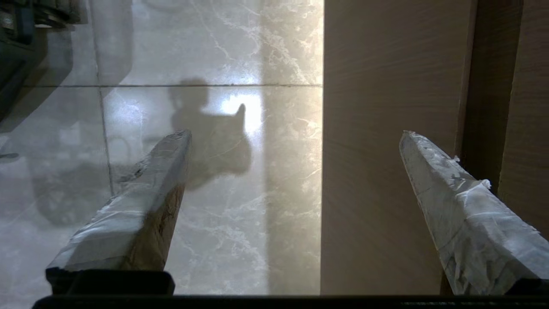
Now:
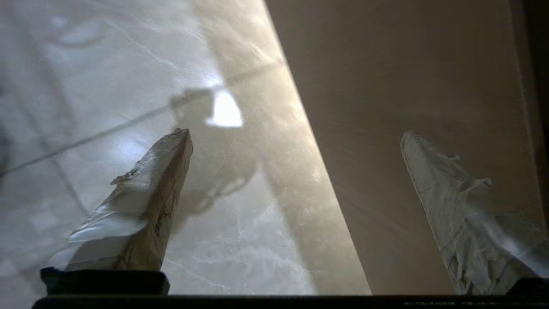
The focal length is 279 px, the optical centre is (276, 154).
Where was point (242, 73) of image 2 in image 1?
[278, 82]
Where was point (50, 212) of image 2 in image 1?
[77, 132]
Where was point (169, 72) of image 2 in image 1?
[222, 58]
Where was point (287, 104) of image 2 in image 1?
[304, 120]
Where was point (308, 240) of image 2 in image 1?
[278, 239]
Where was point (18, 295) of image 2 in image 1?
[18, 192]
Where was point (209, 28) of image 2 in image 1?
[267, 37]
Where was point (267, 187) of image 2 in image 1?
[262, 181]
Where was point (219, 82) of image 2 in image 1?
[257, 81]
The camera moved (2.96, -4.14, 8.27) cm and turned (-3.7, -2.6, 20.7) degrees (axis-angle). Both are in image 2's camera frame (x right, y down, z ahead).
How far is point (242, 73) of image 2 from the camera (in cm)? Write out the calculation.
Match in image 1: (278, 82)
Lens distortion: small
With the camera's turn undone = (278, 82) rotated by (3.7, 2.6, -20.7) degrees = (261, 65)
Shift in x = 261 − 242 = 19 px
Pixels from centre = 261 − 276 = -15 px
Depth = (focal length × move right − pixels from centre × move ahead) / shift = (279 × 2.96 − (-15) × 8.27) / 19 = (825.84 − (-124.05)) / 19 = 949.89 / 19 = 50.0 cm
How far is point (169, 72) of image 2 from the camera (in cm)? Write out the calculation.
Match in image 1: (222, 58)
Lens distortion: small
With the camera's turn undone = (222, 58) rotated by (3.7, 2.6, -20.7) degrees = (200, 62)
Shift in x = 200 − 169 = 31 px
Pixels from centre = 200 − 276 = -76 px
Depth = (focal length × move right − pixels from centre × move ahead) / shift = (279 × 2.96 − (-76) × 8.27) / 31 = (825.84 − (-628.52)) / 31 = 1454.36 / 31 = 46.9 cm
